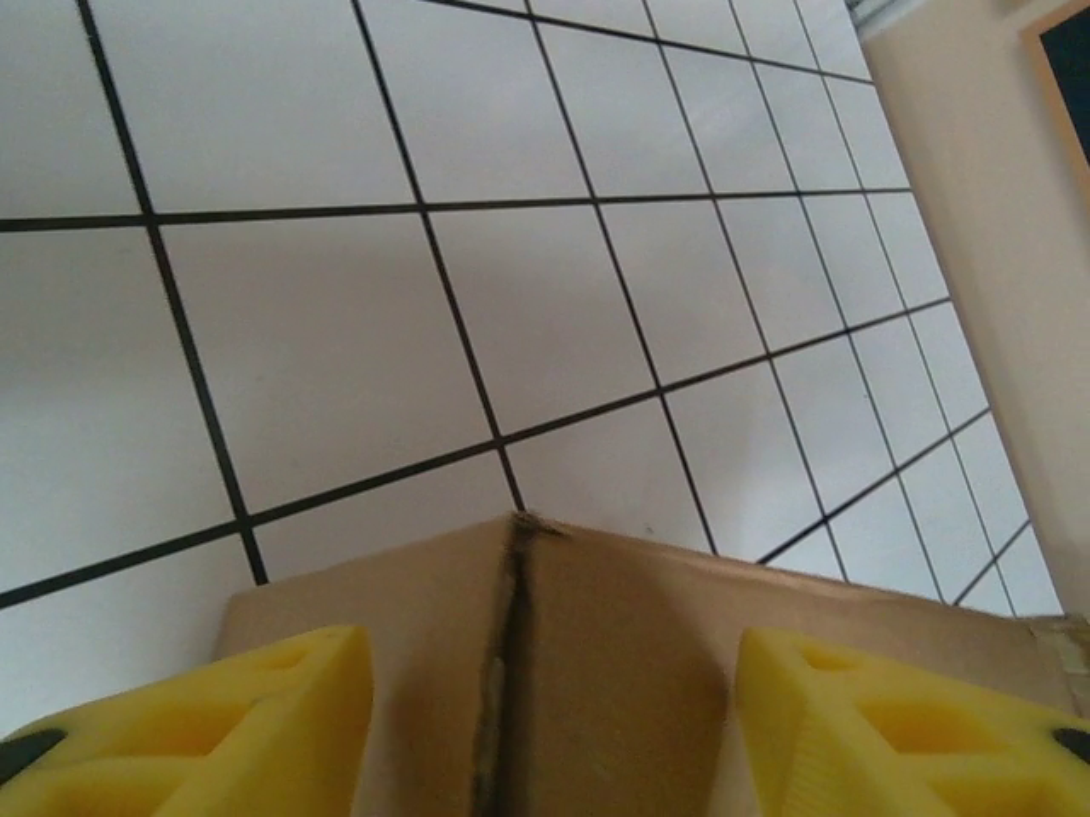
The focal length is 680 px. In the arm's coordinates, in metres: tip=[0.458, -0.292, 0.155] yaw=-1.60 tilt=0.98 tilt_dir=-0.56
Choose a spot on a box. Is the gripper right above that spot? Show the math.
Box: pixel (554, 659)
Spot straight below the gripper: (552, 657)
Error right in the picture ≈ -0.009 m
Error up in the picture ≈ 0.000 m
Picture right, in the arm's axes = (cos(yaw), sin(yaw)) = (cos(-1.60), sin(-1.60)) = (-0.029, -1.000)
Picture up, in the arm's axes = (-sin(yaw), cos(yaw)) = (1.000, -0.029)
Move = error right × picture right + error up × picture up = -0.009 × (-0.029, -1.000) + 0.000 × (1.000, -0.029) = (0.000, 0.009) m
Goal = tip + move = (0.458, -0.292) + (0.000, 0.009) = (0.458, -0.283) m
Length of the move = √(0.000² + 0.009²) = 0.009 m
Lined up (within 0.02 m)? 0.009 < 0.02, so yes
